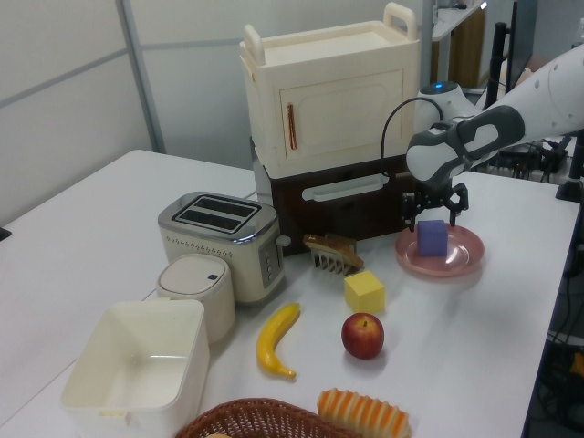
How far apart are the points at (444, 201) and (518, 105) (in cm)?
40.5
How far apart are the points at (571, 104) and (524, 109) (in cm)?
7.1
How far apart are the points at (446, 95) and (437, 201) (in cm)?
26.6
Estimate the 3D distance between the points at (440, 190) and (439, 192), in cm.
0.7
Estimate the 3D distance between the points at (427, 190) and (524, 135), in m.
0.351
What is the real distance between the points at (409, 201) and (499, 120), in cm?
39.6
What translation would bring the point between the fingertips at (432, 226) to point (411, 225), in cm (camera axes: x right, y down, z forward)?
-5.1, -0.2, -1.4
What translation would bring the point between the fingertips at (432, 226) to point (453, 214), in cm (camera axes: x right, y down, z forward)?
4.0, -2.7, -3.2
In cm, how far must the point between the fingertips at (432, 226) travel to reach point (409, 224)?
5.9
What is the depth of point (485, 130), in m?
0.853
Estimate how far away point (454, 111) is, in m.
1.018
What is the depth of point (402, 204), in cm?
120.5
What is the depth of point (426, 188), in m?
1.160
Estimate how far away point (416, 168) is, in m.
0.993
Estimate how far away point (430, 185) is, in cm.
115.1
